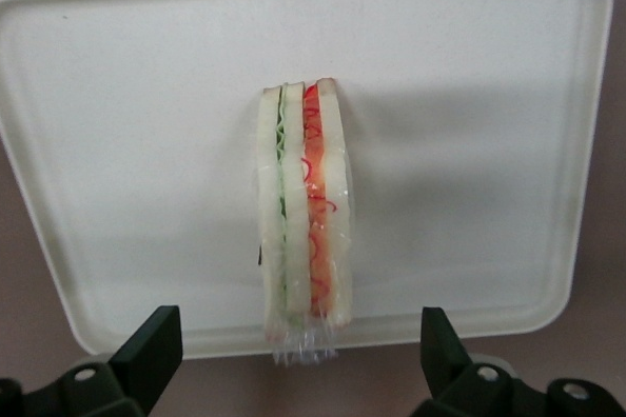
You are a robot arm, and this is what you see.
Teleop check — nudging the hand 69 millimetres forward, would it still be short of the tray seen at <122, 102>? Answer in JSON.
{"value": true}
Do we move right or left to line up with the tray seen at <122, 102>? Answer in JSON.
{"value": "left"}
From fingertips to the sandwich seen at <305, 209>, what's the distance? [mm] A rough figure will do. Answer in JSON.
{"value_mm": 53}
Up or down, and how much, to bring the fingers in line with the tray seen at <122, 102> in the wrist camera picture? [mm] A rough figure will do. Answer in JSON. Positive means down.
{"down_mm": -85}
